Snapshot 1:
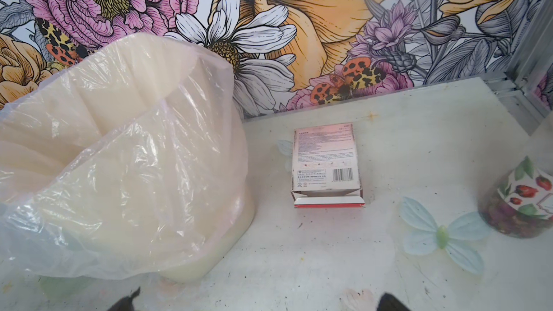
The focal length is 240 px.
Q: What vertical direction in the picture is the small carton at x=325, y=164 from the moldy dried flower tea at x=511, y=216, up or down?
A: Up.
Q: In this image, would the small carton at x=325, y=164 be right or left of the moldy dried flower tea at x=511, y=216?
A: Left.
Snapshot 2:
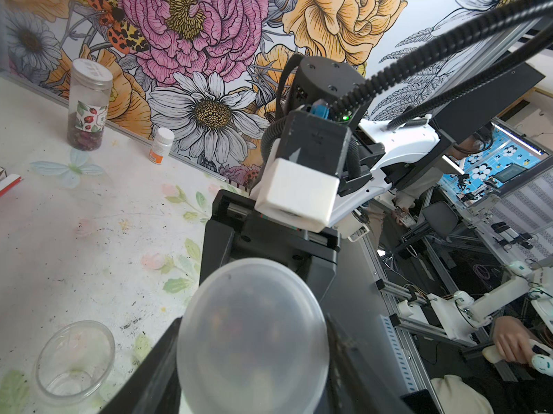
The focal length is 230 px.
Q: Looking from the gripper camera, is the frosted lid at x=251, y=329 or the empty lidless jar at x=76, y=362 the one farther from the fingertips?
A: The empty lidless jar.
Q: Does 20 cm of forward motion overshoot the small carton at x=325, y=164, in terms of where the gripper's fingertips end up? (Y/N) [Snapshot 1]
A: N.
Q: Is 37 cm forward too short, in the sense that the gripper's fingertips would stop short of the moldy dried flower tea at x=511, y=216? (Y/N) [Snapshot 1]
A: N.
